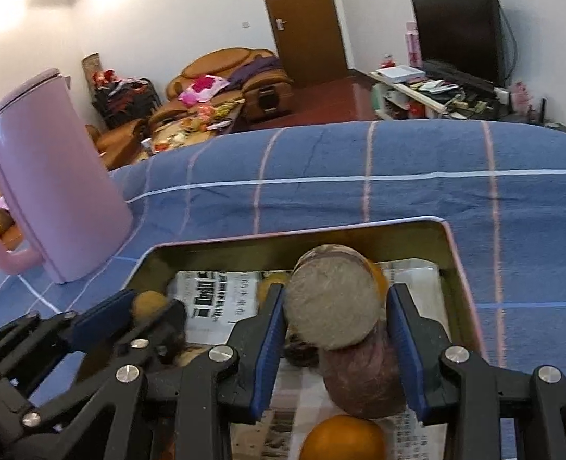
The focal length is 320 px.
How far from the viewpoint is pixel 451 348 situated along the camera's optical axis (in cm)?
7.5

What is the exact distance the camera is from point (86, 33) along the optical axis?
10.313ft

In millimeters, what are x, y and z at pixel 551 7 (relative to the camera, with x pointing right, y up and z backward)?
(970, 840, -649)

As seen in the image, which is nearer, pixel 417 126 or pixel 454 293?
pixel 454 293

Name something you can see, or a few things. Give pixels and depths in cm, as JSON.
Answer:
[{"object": "cut purple fruit", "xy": [332, 305], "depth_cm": 9.6}]

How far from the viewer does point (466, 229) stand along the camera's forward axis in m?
0.181

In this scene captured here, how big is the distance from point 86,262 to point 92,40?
4.563 metres

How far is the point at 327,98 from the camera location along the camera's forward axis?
10.909ft

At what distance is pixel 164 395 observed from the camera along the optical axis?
2.87 inches

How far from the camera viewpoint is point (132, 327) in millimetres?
173

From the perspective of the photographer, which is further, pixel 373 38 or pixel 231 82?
pixel 231 82

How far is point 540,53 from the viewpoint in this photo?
829 mm

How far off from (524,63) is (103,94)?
4.113 metres

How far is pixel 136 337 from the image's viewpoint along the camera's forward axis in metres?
0.128

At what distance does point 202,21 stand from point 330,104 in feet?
6.691

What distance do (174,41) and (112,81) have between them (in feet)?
3.087

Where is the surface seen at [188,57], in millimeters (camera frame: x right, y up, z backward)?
(-1292, 2147, -3547)

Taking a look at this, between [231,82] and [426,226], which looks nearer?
[426,226]
